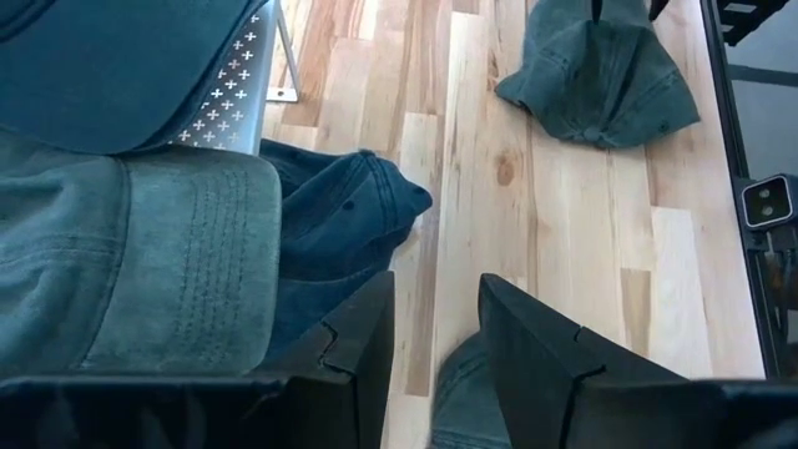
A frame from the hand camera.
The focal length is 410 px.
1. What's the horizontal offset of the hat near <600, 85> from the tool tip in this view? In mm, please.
199 millimeters to the right
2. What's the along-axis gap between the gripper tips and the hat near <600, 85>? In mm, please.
~354 millimeters
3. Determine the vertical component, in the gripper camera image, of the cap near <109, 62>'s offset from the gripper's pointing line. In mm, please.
65 millimeters up
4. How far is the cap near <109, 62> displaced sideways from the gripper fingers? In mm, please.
158 millimeters to the left
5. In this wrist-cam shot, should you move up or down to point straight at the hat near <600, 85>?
Up
